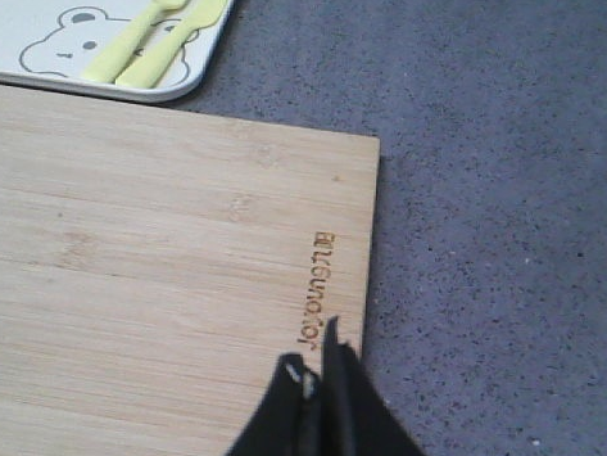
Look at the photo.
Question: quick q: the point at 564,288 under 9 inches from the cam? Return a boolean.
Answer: false

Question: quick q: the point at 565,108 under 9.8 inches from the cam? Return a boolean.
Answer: false

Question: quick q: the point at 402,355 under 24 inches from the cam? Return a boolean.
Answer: true

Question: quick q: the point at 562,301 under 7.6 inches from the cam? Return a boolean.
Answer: false

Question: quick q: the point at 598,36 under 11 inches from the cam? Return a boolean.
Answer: false

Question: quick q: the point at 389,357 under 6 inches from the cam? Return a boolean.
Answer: false

